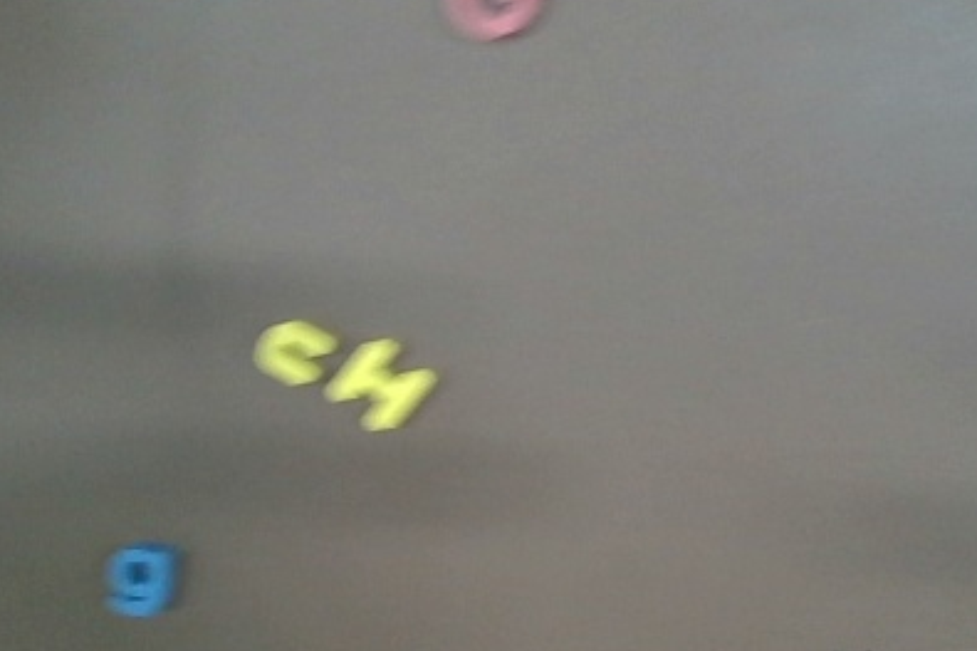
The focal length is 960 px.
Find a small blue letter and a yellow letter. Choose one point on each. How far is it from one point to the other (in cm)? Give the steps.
Small blue letter: pixel (144, 573), depth ≈ 43.3 cm
Yellow letter: pixel (396, 394), depth ≈ 40.9 cm
Gap in the image plane ≈ 14.7 cm
Depth gap = 43.3 − 40.9 = 2.4 cm
Total distance = √(gap in the image plane² + depth gap²) = √(14.7² + 2.4²) = 14.9 cm
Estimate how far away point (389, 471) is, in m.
0.42
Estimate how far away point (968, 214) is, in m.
0.40
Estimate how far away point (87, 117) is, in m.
0.40
